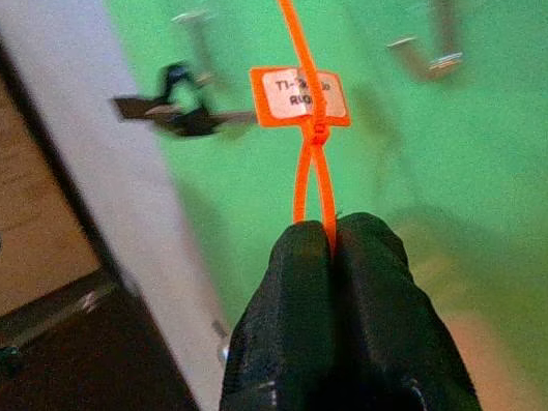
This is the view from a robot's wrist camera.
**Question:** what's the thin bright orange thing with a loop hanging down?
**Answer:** a zip tie with a tag

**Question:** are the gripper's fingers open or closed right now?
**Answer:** closed, or nearly so

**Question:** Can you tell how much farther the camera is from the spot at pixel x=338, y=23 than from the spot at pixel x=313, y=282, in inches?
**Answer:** 1.7 in

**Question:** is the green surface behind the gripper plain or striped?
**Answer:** plain

